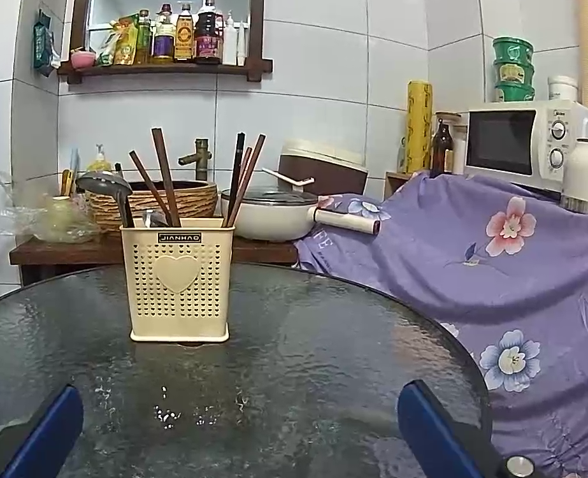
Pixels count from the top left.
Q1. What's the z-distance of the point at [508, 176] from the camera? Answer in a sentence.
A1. In camera coordinates, the point at [508, 176] has a depth of 104.4 cm.

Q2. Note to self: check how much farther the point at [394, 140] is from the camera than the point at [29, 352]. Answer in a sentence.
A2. The depth gap between the point at [29, 352] and the farther point at [394, 140] is 117.6 cm.

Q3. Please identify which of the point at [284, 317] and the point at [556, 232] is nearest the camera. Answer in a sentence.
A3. Of the point at [284, 317] and the point at [556, 232], nearest the camera position is the point at [284, 317].

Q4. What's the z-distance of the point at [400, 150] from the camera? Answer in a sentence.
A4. The distance between the lens and the point at [400, 150] is 160.6 cm.

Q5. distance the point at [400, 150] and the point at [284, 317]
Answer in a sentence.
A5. The actual distance between the point at [400, 150] and the point at [284, 317] is close to 120.5 cm.

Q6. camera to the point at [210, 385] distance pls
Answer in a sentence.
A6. The range from the camera to the point at [210, 385] is 41.0 cm.

